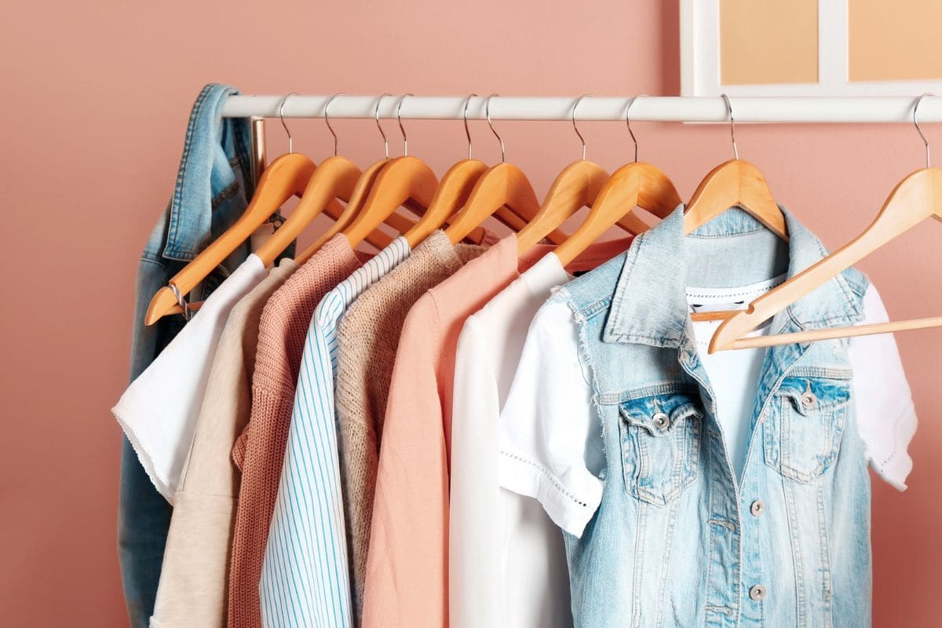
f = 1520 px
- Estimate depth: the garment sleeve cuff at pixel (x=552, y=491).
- 1.55 m
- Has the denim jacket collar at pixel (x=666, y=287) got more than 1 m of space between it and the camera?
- Yes
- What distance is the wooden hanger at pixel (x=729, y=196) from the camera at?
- 1.64 m
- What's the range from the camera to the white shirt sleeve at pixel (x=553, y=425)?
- 1.55 m
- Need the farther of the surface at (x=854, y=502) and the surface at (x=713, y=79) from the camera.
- The surface at (x=713, y=79)
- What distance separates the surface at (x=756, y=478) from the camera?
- 1.64 m
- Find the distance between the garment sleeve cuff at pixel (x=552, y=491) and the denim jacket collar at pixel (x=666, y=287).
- 0.25 m
